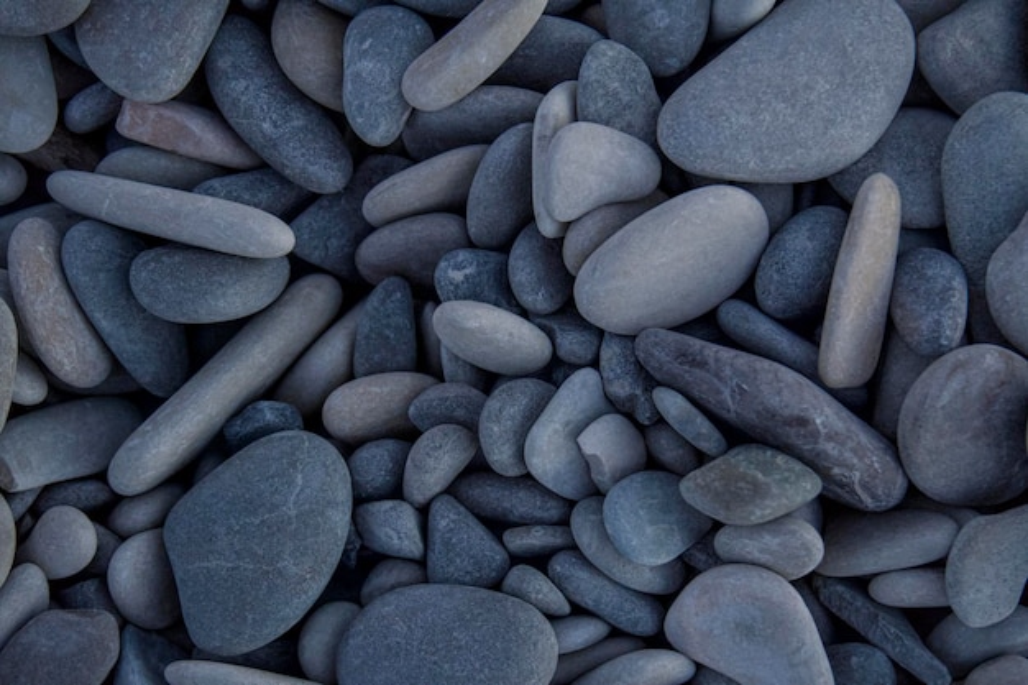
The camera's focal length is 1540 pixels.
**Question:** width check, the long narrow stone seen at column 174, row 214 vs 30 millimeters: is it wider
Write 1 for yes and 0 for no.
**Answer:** 0

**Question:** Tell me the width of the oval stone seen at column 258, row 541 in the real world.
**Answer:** Roughly 50 millimeters.

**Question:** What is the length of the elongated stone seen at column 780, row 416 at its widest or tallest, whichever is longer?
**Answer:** Roughly 89 millimeters.

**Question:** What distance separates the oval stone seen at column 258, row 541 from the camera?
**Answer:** Roughly 465 millimeters.

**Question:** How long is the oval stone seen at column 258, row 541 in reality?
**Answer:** Roughly 73 millimeters.

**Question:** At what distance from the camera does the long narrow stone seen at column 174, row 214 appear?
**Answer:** Roughly 485 millimeters.

